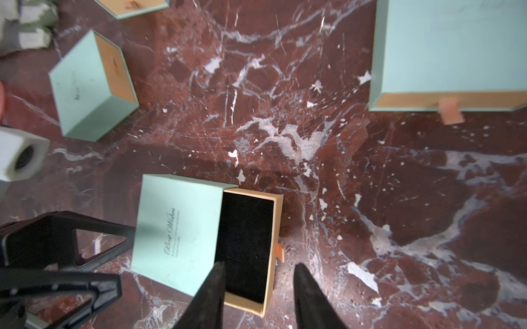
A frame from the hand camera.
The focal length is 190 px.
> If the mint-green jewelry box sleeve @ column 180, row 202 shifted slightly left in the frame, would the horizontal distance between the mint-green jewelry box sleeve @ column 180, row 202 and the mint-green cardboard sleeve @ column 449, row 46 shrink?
No.
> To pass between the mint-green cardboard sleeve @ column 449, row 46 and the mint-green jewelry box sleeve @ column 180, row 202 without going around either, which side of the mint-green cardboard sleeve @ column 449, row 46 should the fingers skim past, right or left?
Left.
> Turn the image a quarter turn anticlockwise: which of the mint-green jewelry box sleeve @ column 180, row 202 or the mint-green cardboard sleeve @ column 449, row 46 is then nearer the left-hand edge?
The mint-green cardboard sleeve.
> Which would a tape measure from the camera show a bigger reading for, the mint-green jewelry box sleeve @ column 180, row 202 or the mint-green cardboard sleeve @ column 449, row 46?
The mint-green jewelry box sleeve.
